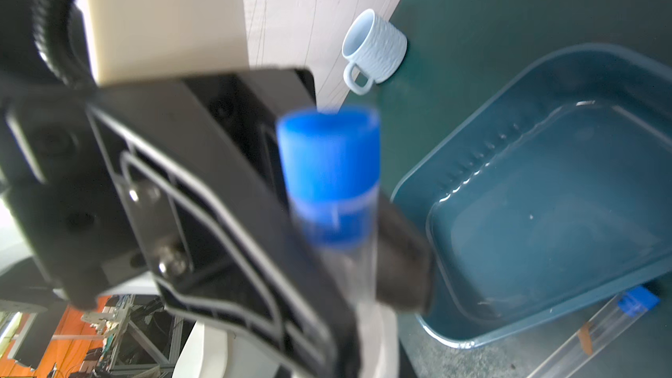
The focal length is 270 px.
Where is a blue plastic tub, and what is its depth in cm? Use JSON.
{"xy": [557, 201], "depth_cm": 24.2}
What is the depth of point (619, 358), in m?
0.187
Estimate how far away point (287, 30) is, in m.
0.552
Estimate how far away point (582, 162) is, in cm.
23.6
